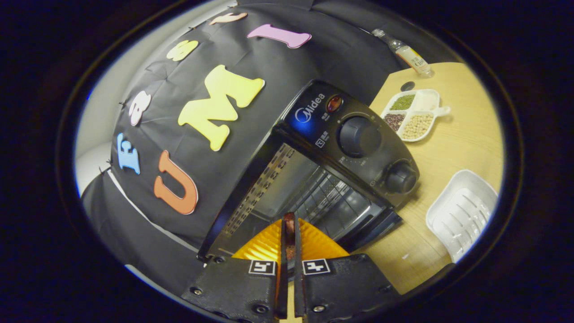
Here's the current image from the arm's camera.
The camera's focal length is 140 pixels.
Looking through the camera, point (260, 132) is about 0.499 meters away.
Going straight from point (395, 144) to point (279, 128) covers 0.108 meters.
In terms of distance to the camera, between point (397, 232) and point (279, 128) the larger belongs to point (397, 232).
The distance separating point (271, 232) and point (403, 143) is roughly 0.158 meters.
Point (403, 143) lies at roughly 0.111 meters from the camera.
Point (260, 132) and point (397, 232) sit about 0.505 meters from each other.
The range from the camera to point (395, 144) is 0.109 meters.
